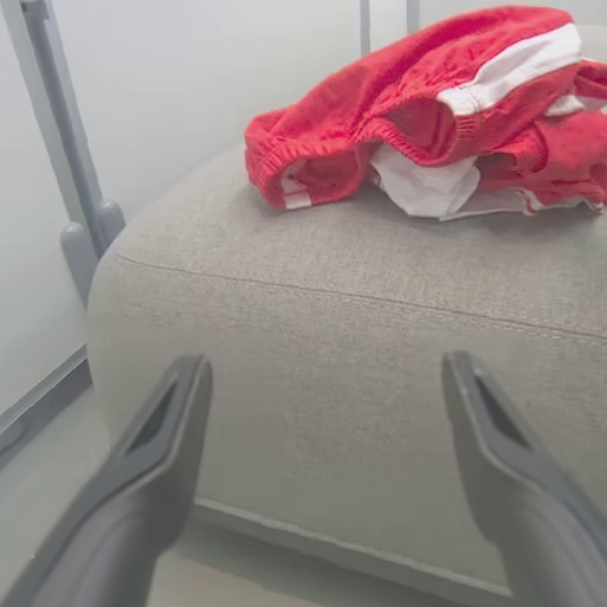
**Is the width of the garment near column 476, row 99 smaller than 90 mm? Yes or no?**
No.

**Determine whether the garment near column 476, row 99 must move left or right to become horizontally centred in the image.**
Left.

